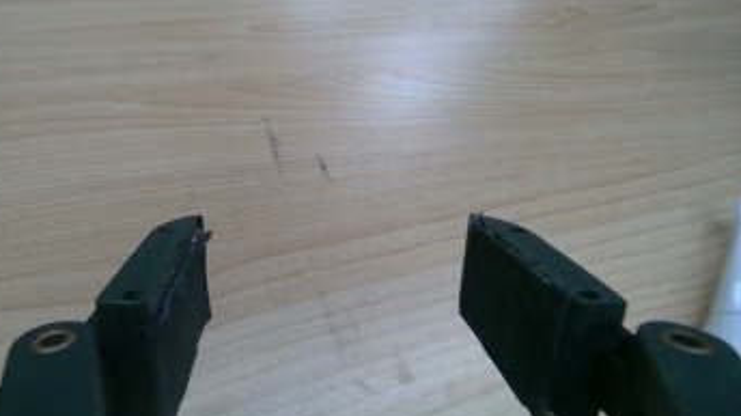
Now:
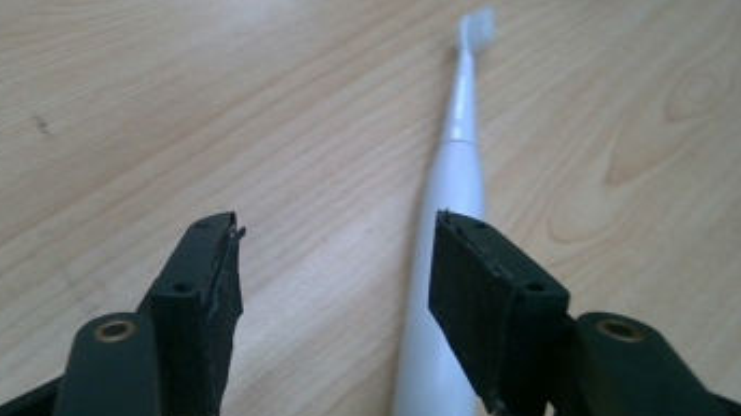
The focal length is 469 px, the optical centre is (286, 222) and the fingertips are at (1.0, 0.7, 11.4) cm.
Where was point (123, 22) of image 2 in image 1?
[403, 107]
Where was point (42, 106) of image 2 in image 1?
[325, 152]
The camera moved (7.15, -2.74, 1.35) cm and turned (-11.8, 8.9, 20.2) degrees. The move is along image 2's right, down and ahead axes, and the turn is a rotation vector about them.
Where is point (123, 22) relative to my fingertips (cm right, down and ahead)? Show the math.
In image 1: (403, 107)
Lens distortion: small
With the camera's turn undone = (403, 107) rotated by (11.8, -8.9, -20.2) degrees = (269, -21)
Shift in x = 269 − 123 = 146 px
Pixels from centre = 269 − 286 = -17 px
Depth = (focal length × move right − pixels from centre × move ahead) ÷ shift = (469 × 7.15 − (-17) × 1.35) ÷ 146 = (3353.35 − (-22.95)) ÷ 146 = 3376.3 ÷ 146 = 23.1 cm
Right of the camera = (x − centre x) × depth ÷ focal length = (123 − 286) × 23.1 ÷ 469 = -8.0 cm
Down from the camera = (y − centre y) × depth ÷ focal length = (22 − 222) × 23.1 ÷ 469 = -9.9 cm
From the fingertips = (right, down, depth) − fingertips = (-8.0, -9.9, 23.1) − (1.0, 0.7, 11.4) = (-9.0, -10.6, 11.7) cm
Would the fingertips close on that exact spot? no
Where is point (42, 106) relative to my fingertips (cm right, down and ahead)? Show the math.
In image 1: (325, 152)
Lens distortion: small
With the camera's turn undone = (325, 152) rotated by (11.8, -8.9, -20.2) degrees = (208, 53)
Shift in x = 208 − 42 = 166 px
Pixels from centre = 208 − 286 = -78 px
Depth = (focal length × move right − pixels from centre × move ahead) ÷ shift = (469 × 7.15 − (-78) × 1.35) ÷ 166 = (3353.35 − (-105.3)) ÷ 166 = 3458.65 ÷ 166 = 20.8 cm
Right of the camera = (x − centre x) × depth ÷ focal length = (42 − 286) × 20.8 ÷ 469 = -10.8 cm
Down from the camera = (y − centre y) × depth ÷ focal length = (106 − 222) × 20.8 ÷ 469 = -5.1 cm
From the fingertips = (right, down, depth) − fingertips = (-10.8, -5.1, 20.8) − (1.0, 0.7, 11.4) = (-11.8, -5.8, 9.4) cm
Would the fingertips close on that exact spot? no
